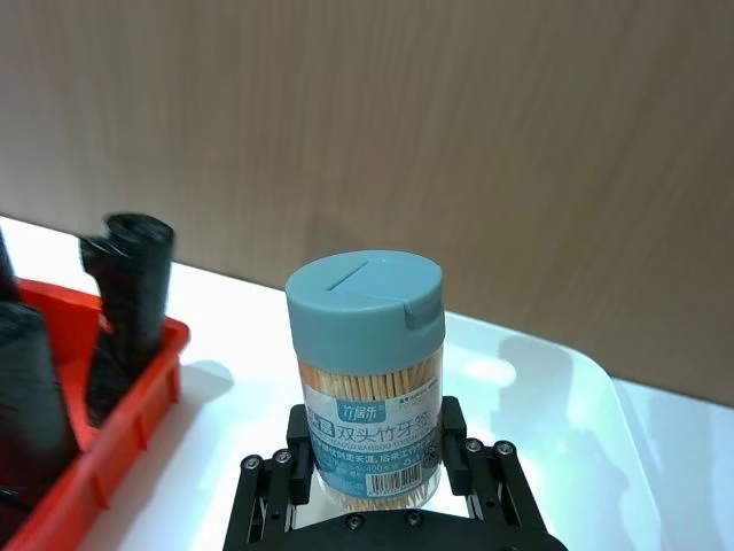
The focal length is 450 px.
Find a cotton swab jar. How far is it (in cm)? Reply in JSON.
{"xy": [365, 309], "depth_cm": 10.9}
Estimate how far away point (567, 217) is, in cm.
41.6
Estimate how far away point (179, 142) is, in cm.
44.9
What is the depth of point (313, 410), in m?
0.132
